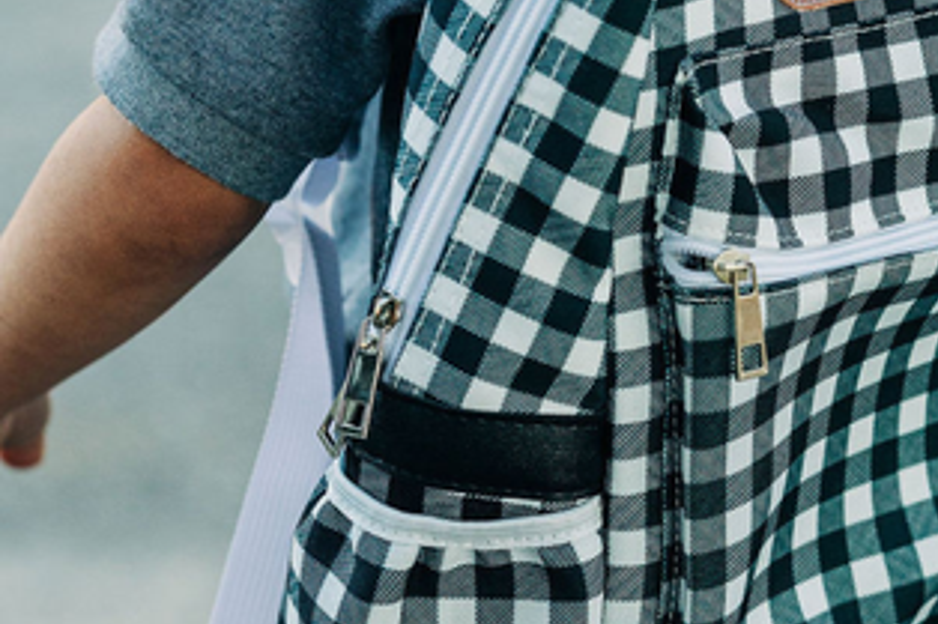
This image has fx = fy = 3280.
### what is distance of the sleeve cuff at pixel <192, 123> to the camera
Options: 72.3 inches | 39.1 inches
39.1 inches

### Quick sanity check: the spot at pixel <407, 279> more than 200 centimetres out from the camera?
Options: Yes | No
No

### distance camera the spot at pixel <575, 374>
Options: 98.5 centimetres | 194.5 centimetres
98.5 centimetres

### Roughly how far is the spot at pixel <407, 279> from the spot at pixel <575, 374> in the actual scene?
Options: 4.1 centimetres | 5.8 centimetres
5.8 centimetres

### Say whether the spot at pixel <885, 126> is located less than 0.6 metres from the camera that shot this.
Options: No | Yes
No

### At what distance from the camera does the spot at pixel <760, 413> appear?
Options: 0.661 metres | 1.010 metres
1.010 metres

